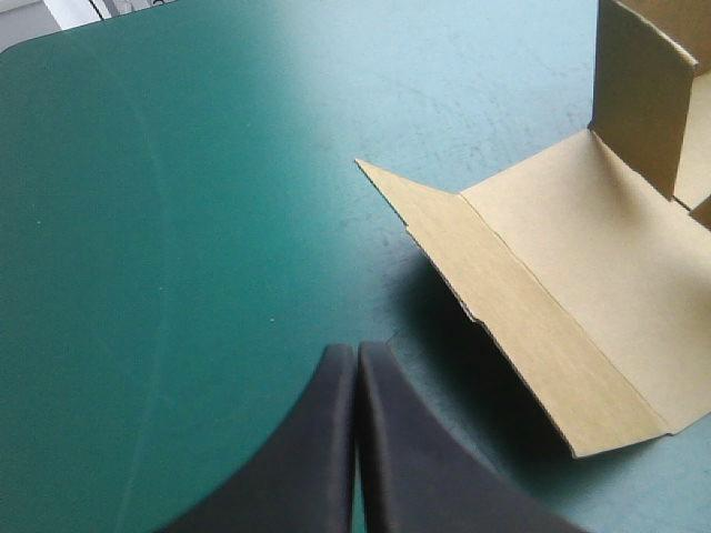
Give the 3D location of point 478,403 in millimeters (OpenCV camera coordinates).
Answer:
(69, 89, 296)

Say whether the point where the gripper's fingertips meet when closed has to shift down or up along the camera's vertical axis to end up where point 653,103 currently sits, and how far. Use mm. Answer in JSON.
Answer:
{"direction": "up", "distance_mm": 105}

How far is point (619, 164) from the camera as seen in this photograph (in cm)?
38.3

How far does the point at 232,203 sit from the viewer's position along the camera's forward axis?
1.309 ft

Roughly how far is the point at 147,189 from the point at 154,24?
0.23 m

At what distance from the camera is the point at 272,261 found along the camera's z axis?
365 millimetres

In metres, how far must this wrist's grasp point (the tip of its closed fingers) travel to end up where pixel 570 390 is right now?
0.18

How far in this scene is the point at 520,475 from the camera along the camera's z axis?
0.896 feet

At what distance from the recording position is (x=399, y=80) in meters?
0.47

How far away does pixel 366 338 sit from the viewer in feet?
1.07

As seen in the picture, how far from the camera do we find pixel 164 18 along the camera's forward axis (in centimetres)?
55.7

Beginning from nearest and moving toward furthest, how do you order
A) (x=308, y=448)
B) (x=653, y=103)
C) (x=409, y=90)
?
(x=308, y=448), (x=653, y=103), (x=409, y=90)

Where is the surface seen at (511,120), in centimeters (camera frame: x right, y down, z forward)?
(12.4, -9.2, 42.5)

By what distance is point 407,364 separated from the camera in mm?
313

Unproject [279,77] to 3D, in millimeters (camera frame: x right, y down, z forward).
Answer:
(-62, -143, 484)

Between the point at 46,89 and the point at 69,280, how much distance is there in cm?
22.9

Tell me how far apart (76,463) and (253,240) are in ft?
0.54

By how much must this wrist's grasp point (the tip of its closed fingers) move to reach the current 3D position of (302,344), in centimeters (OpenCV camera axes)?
(-3.0, 3.1, 20.7)

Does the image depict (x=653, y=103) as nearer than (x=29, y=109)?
Yes

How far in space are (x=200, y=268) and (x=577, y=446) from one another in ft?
0.81

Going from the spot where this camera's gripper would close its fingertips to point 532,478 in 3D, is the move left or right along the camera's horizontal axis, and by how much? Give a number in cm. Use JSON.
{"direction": "right", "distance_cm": 8.8}

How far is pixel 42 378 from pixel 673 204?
0.41 meters

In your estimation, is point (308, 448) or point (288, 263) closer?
point (308, 448)

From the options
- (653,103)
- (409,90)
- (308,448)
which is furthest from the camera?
(409,90)

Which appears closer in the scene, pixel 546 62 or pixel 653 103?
pixel 653 103

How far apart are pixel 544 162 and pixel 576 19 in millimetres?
184

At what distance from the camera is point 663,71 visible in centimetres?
27.9
